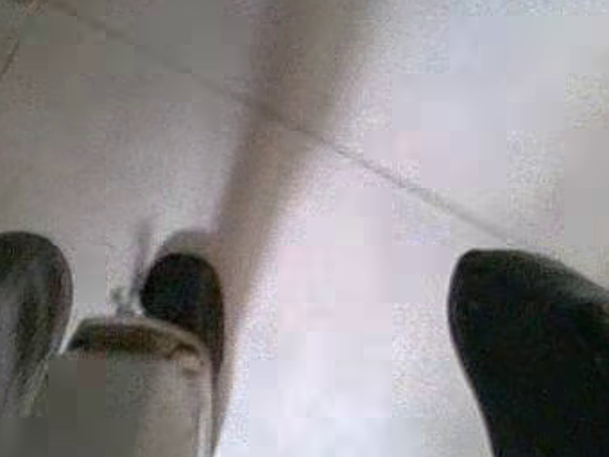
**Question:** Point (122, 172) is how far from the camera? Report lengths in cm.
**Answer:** 61.5 centimetres

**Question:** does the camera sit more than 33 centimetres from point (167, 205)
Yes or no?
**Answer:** yes

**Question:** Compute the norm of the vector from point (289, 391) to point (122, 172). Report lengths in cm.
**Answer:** 23.7 centimetres

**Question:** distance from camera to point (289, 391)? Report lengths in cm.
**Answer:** 62.9 centimetres

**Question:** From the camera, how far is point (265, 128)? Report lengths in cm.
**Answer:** 62.7 centimetres

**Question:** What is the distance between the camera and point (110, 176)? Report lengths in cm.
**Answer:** 61.3 centimetres

